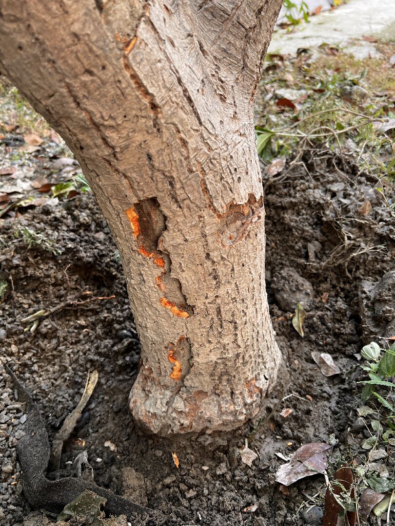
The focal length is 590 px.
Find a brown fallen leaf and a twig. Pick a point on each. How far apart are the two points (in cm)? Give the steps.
Brown fallen leaf: pixel (304, 463), depth ≈ 67.5 cm
Twig: pixel (59, 308), depth ≈ 79.6 cm
Gap in the image plane ≈ 35.4 cm
Depth gap = 79.6 - 67.5 = 12.1 cm
Total distance = sqrt(gap in the image plane^2 + depth gap^2) = sqrt(35.4^2 + 12.1^2) = 37.4 cm
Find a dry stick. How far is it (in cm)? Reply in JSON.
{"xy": [329, 111], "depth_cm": 93.9}
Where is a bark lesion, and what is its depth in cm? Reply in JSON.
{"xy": [157, 253], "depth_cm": 57.9}
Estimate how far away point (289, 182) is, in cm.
87.3
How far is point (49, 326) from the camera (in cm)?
78.4
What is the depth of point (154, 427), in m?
0.69
